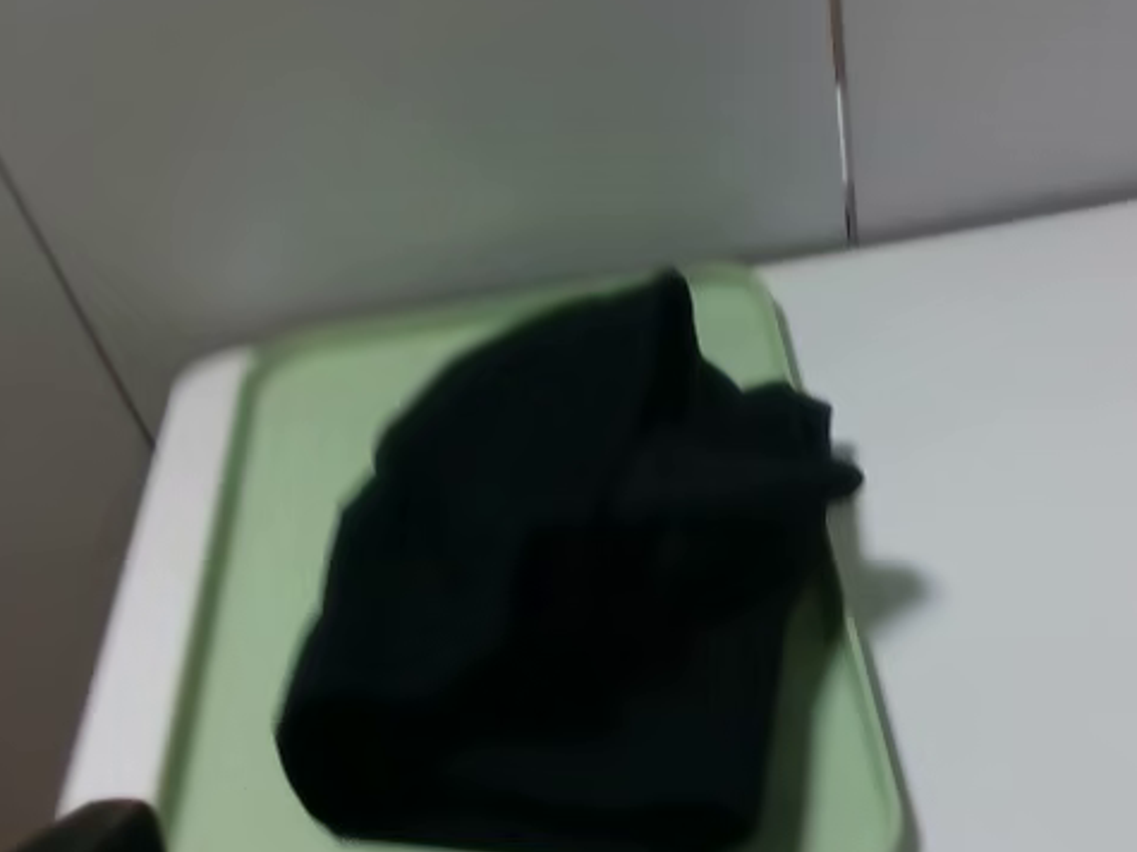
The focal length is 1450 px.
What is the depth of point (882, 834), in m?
0.48
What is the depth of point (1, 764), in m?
0.93
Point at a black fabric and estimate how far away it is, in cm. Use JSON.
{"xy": [580, 544], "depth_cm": 50.1}
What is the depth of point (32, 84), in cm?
63.0
